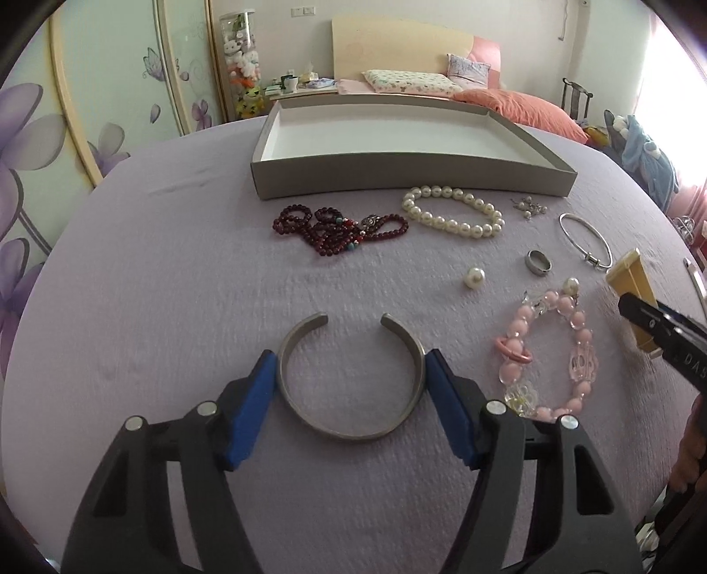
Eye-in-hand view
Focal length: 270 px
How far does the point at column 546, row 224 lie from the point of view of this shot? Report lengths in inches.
7.6 in
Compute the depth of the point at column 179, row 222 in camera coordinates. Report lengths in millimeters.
190 mm
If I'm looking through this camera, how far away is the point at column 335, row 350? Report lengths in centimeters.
12.8 cm
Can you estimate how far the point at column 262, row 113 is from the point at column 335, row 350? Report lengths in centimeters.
209.3 cm
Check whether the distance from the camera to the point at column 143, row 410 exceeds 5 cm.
yes
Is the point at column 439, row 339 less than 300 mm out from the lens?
yes
